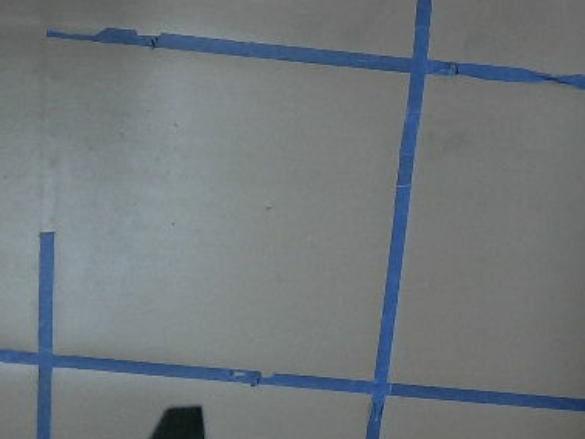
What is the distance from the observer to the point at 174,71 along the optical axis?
491mm

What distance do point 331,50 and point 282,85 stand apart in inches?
1.64

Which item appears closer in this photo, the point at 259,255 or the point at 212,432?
the point at 259,255

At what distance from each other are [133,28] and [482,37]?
0.234 meters

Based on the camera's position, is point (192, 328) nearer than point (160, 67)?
No

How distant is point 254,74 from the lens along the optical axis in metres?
0.488

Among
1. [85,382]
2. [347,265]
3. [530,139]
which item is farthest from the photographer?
[85,382]

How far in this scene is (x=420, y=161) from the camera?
1.627 ft

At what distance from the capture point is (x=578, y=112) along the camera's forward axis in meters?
0.478

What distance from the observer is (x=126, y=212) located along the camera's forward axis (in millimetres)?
519

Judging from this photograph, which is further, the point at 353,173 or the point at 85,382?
the point at 85,382

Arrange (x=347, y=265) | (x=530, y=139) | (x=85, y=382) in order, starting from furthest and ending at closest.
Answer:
(x=85, y=382) > (x=347, y=265) > (x=530, y=139)

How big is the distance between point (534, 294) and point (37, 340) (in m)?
0.362

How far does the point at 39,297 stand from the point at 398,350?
262 millimetres

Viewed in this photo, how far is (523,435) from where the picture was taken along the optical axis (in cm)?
54.9

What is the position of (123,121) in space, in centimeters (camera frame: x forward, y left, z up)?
(50.2, 11.5, 6.8)

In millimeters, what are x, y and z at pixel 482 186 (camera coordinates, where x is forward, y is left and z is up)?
(498, -134, 23)

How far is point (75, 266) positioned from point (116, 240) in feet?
0.118

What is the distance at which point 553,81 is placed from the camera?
18.65 inches

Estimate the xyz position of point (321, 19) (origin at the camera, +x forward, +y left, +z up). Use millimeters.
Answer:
(474, -19, 134)

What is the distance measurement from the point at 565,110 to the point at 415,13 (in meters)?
0.125

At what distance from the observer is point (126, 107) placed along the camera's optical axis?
1.639ft

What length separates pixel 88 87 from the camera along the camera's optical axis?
49.8 cm
